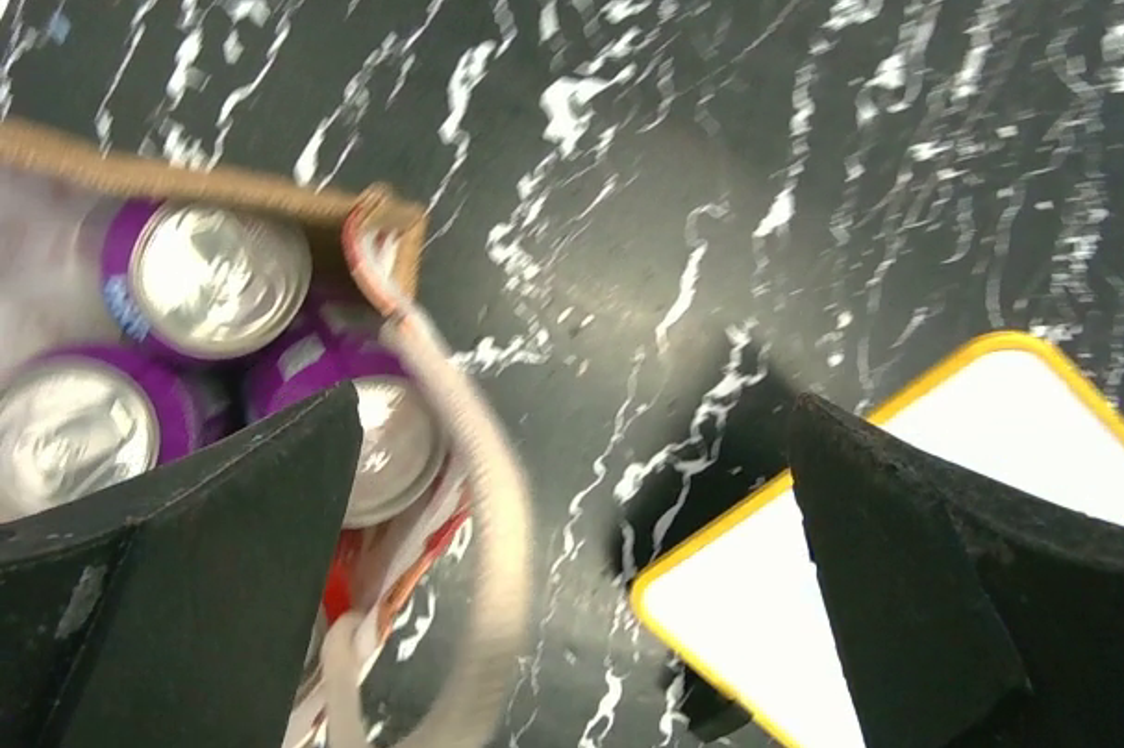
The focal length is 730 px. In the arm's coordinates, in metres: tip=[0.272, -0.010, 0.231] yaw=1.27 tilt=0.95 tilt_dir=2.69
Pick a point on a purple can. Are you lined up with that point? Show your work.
Purple can: at (93, 413)
Spot straight below the gripper: (491, 376)
Error right in the picture ≈ -0.131 m
Error up in the picture ≈ -0.008 m
Picture right, in the arm's axes = (cos(yaw), sin(yaw)) = (cos(1.27), sin(1.27)) = (0.296, 0.955)
Picture up, in the arm's axes = (-sin(yaw), cos(yaw)) = (-0.955, 0.296)
Move = error right × picture right + error up × picture up = -0.131 × (0.296, 0.955) + (-0.008) × (-0.955, 0.296) = (-0.031, -0.127) m
New position = tip + move = (0.272, -0.010) + (-0.031, -0.127) = (0.241, -0.137) m
Distance to move = √((-0.031)² + (-0.127)²) = 0.131 m
Lined up (within 0.02 m)? 0.131 ≥ 0.02, so no
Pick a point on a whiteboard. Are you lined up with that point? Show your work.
Whiteboard: at (1006, 408)
Spot straight below the gripper: (491, 376)
Error right in the picture ≈ 0.178 m
Error up in the picture ≈ -0.009 m
Picture right, in the arm's axes = (cos(yaw), sin(yaw)) = (cos(1.27), sin(1.27)) = (0.296, 0.955)
Picture up, in the arm's axes = (-sin(yaw), cos(yaw)) = (-0.955, 0.296)
Move = error right × picture right + error up × picture up = 0.178 × (0.296, 0.955) + (-0.009) × (-0.955, 0.296) = (0.061, 0.167) m
New position = tip + move = (0.272, -0.010) + (0.061, 0.167) = (0.333, 0.157) m
Distance to move = √(0.061² + 0.167²) = 0.178 m
Lined up (within 0.02 m)? 0.178 ≥ 0.02, so no
